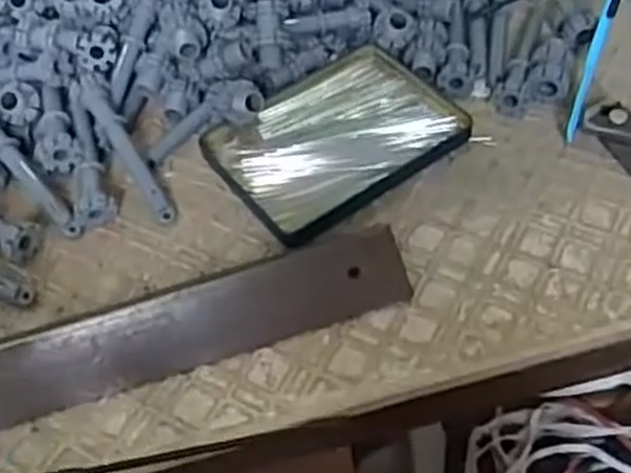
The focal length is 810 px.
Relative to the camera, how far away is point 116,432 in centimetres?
35.9

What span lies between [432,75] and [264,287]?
6.93 inches

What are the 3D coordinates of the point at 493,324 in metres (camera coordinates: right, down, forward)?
(0.082, 0.040, 0.373)

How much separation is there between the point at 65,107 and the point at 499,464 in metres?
0.797

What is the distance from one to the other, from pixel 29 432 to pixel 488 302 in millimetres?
215

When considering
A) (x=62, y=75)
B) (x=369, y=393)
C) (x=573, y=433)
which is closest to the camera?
(x=369, y=393)

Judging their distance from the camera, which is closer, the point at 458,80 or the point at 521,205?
the point at 521,205

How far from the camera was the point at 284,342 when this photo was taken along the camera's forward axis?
15.00 inches

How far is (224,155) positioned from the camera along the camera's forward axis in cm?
45.6

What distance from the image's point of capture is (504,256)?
396 millimetres

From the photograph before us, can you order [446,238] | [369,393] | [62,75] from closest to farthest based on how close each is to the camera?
[369,393] < [446,238] < [62,75]

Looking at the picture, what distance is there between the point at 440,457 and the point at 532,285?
0.711 meters

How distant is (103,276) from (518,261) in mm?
207

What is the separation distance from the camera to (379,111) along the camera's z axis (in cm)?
46.3

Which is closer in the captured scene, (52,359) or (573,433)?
(52,359)

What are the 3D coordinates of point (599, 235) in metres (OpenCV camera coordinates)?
(0.140, 0.000, 0.398)

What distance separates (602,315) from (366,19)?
22.6 cm

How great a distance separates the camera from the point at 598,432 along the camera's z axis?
3.509 ft

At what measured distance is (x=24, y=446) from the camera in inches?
14.18

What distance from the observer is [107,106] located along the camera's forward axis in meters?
0.453

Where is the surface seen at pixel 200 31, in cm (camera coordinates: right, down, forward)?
(-6.7, -11.9, 46.6)

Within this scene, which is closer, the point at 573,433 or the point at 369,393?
the point at 369,393

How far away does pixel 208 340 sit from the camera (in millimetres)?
376
